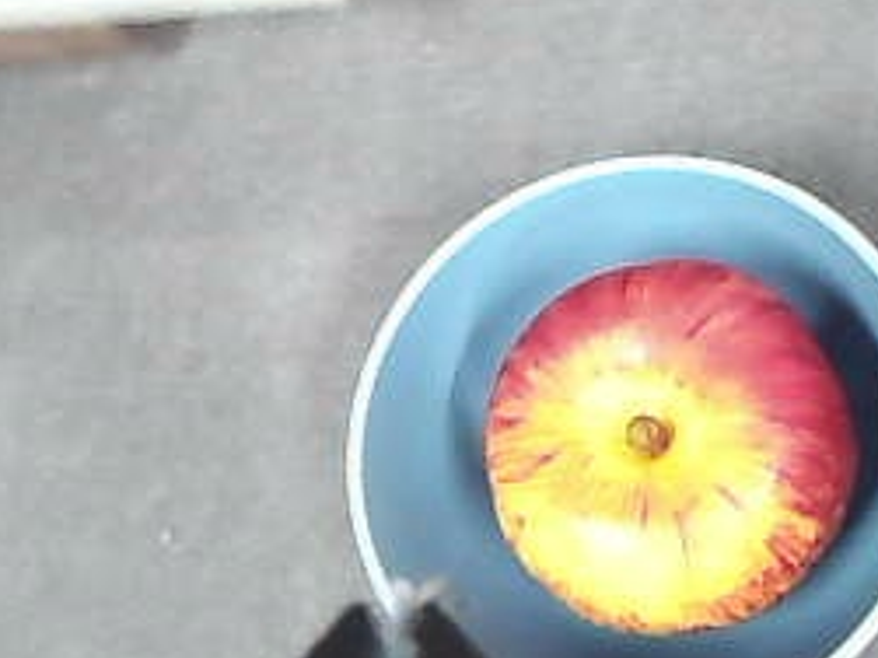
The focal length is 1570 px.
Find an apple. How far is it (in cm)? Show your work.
Location: (669, 421)
Endpoints: (630, 266), (709, 625)
Apparent size = √((709 − 630)² + (625 − 266)²) = 368 px
True size ≈ 7.2 cm
Depth = focal length × true size ÷ apparent size = 1570 × 7.2 ÷ 368 = 30.7 cm
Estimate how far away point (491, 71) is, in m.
0.416
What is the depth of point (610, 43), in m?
0.405
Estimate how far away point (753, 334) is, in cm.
30.2
